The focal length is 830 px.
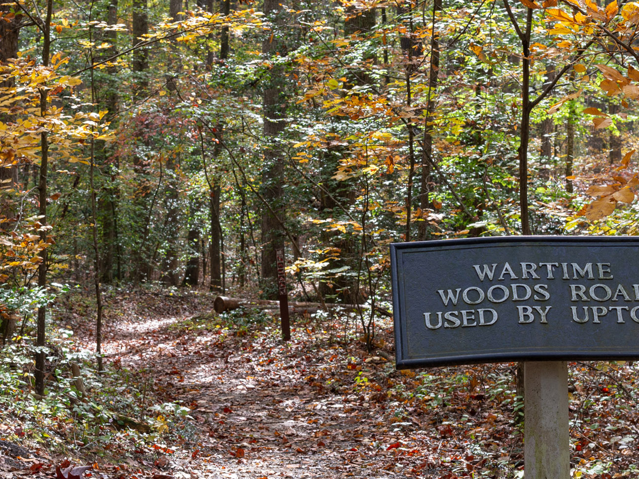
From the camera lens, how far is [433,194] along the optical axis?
11200 millimetres

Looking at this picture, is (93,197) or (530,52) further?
(93,197)

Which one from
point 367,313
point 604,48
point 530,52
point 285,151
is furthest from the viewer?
point 285,151

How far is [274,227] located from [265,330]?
2208 millimetres

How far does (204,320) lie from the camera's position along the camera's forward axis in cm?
1763

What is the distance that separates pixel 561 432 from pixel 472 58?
8038mm

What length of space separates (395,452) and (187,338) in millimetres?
9156

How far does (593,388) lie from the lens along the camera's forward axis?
332 inches

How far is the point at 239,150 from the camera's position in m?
16.9

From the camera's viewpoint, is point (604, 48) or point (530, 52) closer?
point (604, 48)

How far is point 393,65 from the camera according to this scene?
10943mm

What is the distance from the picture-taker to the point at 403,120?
33.4ft

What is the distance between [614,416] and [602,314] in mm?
4185

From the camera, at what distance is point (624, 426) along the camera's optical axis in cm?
737

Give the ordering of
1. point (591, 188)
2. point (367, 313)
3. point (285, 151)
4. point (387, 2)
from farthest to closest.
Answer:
point (285, 151) > point (367, 313) > point (387, 2) > point (591, 188)

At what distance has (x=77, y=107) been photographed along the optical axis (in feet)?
32.0

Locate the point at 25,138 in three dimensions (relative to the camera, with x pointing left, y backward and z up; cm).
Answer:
(302, -837, 103)

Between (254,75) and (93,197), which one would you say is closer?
(93,197)

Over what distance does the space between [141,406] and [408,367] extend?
20.1ft

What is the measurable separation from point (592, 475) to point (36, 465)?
4.02 meters

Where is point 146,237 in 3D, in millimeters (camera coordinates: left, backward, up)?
(5225, -24916, 53)

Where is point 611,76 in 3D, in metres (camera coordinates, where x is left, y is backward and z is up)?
(-1.51, -4.43, 0.85)

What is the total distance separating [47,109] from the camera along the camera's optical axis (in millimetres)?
8469
